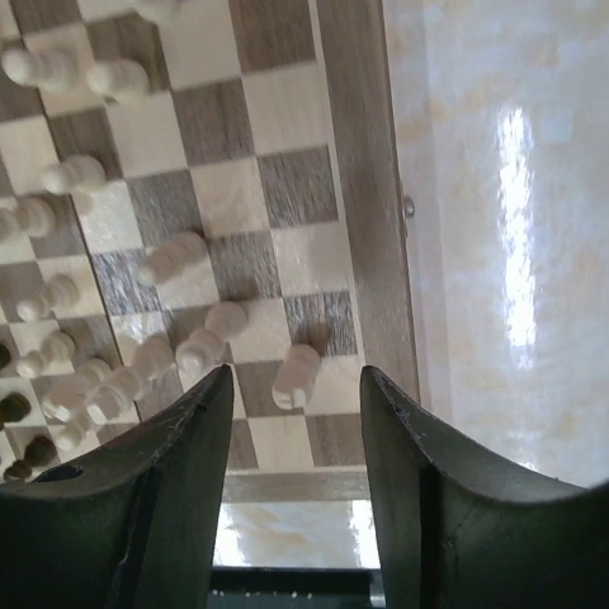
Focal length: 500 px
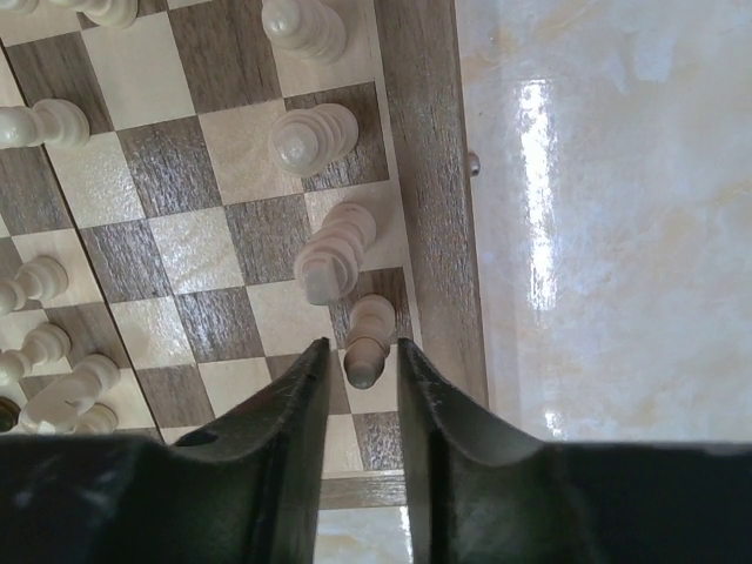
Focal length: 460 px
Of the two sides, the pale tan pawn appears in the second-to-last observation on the left.
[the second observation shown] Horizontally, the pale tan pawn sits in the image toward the left.
